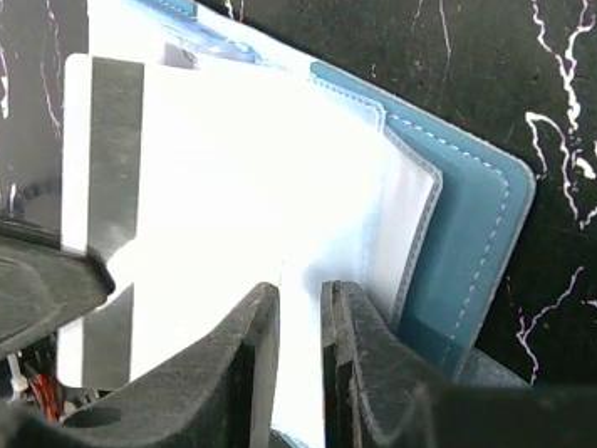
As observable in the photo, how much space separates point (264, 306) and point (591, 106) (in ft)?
0.218

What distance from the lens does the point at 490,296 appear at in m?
0.123

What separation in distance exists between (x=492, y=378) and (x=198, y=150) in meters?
0.081

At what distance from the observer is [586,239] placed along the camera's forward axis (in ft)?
0.356

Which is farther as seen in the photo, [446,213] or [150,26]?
[150,26]

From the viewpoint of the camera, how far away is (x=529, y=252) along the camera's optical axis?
117 mm

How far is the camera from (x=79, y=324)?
170mm

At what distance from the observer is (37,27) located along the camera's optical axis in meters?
0.256

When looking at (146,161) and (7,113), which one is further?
(7,113)

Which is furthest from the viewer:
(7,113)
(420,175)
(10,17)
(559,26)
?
(7,113)

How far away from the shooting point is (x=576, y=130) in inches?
4.13

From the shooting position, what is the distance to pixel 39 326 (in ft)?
0.531

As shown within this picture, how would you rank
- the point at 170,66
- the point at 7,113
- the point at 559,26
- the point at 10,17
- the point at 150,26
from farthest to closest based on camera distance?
1. the point at 7,113
2. the point at 10,17
3. the point at 150,26
4. the point at 170,66
5. the point at 559,26

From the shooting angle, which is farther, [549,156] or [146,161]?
[146,161]

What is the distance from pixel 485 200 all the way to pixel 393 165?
0.80 inches

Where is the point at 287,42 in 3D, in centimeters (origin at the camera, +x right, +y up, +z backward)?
(-0.2, 4.2, -15.2)

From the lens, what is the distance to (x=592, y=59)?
0.328 ft

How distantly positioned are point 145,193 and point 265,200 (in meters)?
0.030

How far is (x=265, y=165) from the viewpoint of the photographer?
0.149 meters

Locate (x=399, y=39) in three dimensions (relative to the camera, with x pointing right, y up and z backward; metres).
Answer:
(0.020, 0.036, -0.127)

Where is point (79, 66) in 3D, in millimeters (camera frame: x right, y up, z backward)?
(-49, 35, -150)

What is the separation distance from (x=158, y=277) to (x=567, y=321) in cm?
9.7
